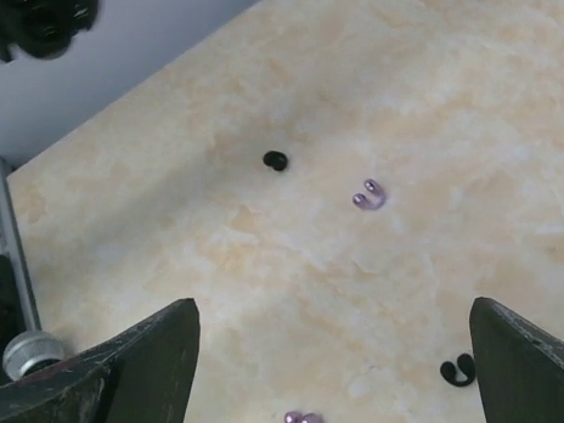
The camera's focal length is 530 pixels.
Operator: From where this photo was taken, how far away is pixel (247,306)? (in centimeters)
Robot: 49.2 cm.
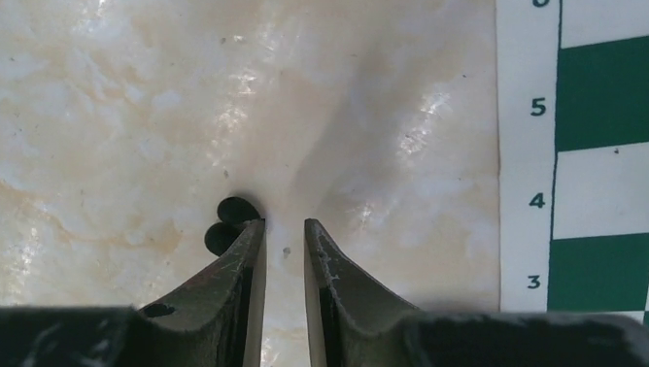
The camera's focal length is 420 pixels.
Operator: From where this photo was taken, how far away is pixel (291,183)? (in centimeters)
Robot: 17.6 cm.
